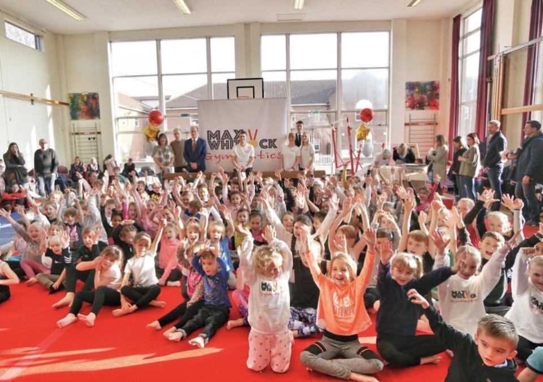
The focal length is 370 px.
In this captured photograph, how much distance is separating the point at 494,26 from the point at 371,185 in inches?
234

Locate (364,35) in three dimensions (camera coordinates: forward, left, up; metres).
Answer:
(11.33, -2.87, 4.81)

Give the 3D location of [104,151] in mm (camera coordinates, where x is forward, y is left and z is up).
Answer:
(12016, 5459, 1307)

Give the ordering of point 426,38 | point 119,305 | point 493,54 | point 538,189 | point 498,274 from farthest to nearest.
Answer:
point 426,38 → point 493,54 → point 538,189 → point 119,305 → point 498,274

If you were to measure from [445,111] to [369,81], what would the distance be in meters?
2.47

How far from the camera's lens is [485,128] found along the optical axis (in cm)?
873

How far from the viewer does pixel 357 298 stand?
221 centimetres

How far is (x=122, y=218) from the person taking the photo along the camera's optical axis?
166 inches

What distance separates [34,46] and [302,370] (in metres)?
12.8

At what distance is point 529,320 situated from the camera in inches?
84.6

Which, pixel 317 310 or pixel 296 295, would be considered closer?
pixel 317 310

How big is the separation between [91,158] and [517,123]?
11141mm

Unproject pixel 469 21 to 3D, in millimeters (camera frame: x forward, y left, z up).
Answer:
(10031, -5409, 4650)

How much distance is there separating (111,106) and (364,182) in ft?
28.9

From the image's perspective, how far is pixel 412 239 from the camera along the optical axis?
2.82 meters

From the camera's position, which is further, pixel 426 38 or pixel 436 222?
pixel 426 38

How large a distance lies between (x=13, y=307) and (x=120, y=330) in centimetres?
123

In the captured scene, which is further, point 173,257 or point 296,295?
point 173,257

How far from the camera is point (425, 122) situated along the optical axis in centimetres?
1130

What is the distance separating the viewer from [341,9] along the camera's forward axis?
33.0ft

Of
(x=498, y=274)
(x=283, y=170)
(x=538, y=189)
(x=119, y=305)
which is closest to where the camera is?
(x=498, y=274)

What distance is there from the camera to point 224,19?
10.8 metres

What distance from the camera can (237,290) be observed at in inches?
119
